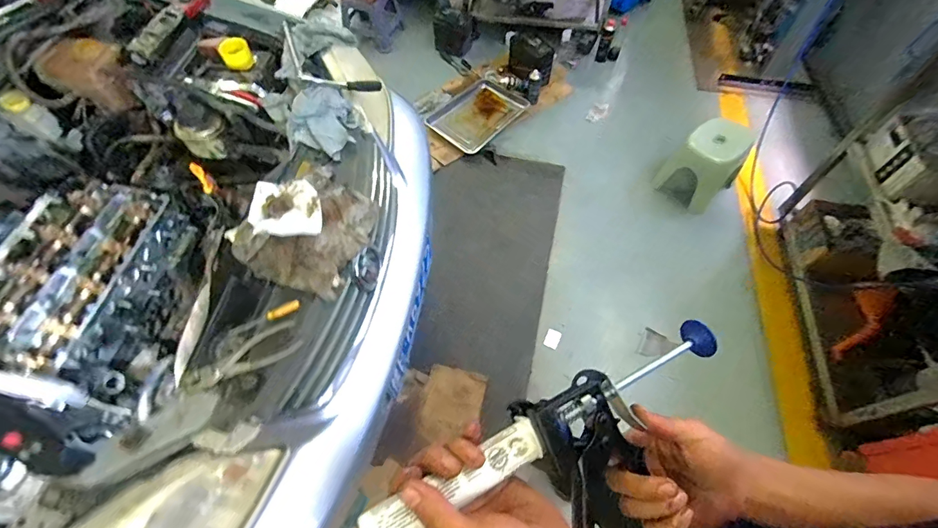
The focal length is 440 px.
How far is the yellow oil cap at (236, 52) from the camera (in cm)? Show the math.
Edges: (218, 54), (253, 54)
Actual size across the view ≈ 9.4 cm
Size in pixels = 253 - 218 = 35 px
Distance = focal length × actual size / size in pixels = 440 × 9.4 / 35 = 118.2 cm
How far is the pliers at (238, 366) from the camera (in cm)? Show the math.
Edges: (180, 382), (295, 324)
Actual size across the view ≈ 22.9 cm
Size in pixels = √((295 - 180)² + (382 - 324)²) = 129 px
Distance = focal length × actual size / size in pixels = 440 × 22.9 / 129 = 78.1 cm
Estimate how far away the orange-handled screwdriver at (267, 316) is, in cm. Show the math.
Edges: (233, 333), (300, 301)
Actual size across the view ≈ 14.1 cm
Size in pixels = √((300 - 233)² + (333 - 301)²) = 74 px
Distance = focal length × actual size / size in pixels = 440 × 14.1 / 74 = 83.8 cm
